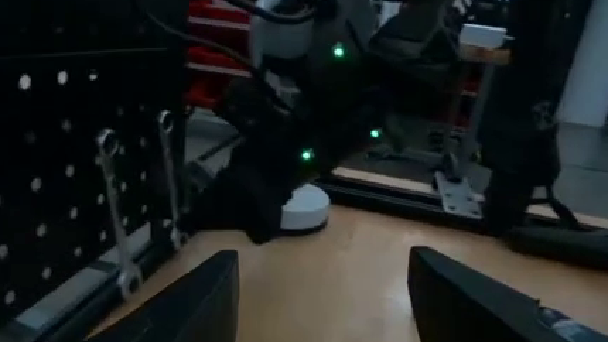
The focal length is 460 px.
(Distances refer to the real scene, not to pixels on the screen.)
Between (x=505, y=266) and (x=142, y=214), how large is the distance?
0.41m

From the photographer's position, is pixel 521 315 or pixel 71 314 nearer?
pixel 521 315

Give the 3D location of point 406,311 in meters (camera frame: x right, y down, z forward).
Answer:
(0.095, 0.131, 0.424)

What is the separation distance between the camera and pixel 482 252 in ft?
1.88

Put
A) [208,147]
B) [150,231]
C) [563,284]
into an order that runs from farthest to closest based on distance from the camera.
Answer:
1. [208,147]
2. [563,284]
3. [150,231]

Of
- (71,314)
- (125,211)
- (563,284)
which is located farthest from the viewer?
(563,284)

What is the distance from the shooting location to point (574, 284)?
20.70 inches

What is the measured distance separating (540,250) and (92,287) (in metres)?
0.51

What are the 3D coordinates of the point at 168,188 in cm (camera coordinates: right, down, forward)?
(-13.4, 1.8, 44.6)

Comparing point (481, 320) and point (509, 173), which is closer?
point (481, 320)

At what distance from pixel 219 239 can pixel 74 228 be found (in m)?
0.20

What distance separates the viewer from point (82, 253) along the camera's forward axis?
33.6cm

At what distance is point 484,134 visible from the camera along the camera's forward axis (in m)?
0.60

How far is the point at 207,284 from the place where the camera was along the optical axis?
8.2cm

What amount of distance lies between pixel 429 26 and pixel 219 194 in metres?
0.23

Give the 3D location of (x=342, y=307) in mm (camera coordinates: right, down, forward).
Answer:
(35, 125, 413)

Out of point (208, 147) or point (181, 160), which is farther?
point (208, 147)

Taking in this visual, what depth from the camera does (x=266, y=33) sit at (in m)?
0.38

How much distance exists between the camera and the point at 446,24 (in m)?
0.40

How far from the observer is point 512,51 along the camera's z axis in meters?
0.56

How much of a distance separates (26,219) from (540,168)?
21.92 inches

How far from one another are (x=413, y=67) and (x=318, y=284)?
0.22 m

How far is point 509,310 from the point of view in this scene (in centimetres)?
7.4
